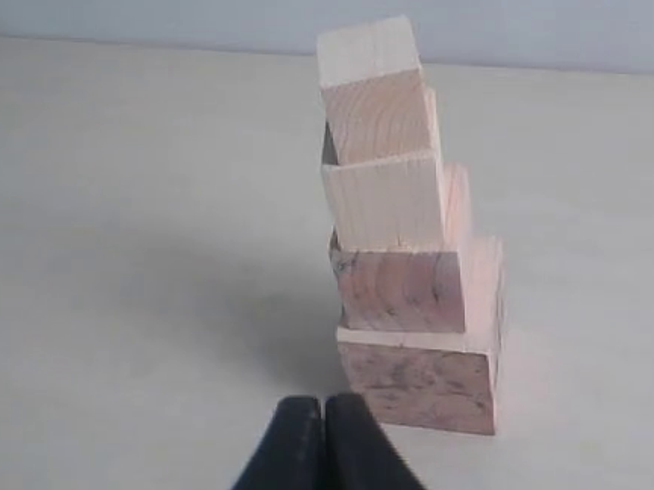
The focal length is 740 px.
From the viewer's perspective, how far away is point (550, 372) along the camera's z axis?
17.22 inches

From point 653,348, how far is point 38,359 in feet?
1.320

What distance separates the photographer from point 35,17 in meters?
0.853

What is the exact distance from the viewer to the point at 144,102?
0.733m

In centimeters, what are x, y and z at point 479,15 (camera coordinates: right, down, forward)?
(12.7, -19.2, 62.9)

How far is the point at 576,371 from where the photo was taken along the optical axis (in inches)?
17.08

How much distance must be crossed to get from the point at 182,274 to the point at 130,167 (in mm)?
155

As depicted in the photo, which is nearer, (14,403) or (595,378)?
(595,378)

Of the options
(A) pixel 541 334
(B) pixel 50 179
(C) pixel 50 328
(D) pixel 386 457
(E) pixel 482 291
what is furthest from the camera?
(B) pixel 50 179

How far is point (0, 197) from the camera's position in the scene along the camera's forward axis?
67.0 cm

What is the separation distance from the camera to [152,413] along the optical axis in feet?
1.557

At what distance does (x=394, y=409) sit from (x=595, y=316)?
13.9cm

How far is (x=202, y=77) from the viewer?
2.437 feet

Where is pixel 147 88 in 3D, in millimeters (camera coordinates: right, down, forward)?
(-181, -158, 750)

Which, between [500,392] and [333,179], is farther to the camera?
[500,392]

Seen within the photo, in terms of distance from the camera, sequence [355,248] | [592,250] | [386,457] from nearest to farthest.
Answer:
[386,457] < [355,248] < [592,250]

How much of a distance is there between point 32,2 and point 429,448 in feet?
2.256

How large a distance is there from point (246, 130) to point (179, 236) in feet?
0.432

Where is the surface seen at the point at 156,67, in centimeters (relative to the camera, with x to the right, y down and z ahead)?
(-17.7, -18.5, 77.5)

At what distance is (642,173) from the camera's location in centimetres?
53.0

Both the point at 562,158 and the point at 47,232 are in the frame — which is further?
the point at 47,232

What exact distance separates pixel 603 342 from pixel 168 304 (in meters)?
0.292

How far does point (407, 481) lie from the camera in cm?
8.9
